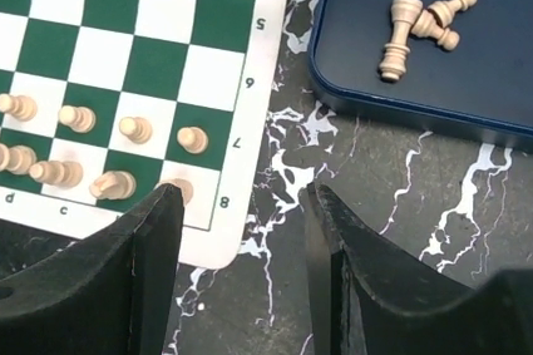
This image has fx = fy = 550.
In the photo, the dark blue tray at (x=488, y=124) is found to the right of the gripper.
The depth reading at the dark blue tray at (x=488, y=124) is 27.1cm.
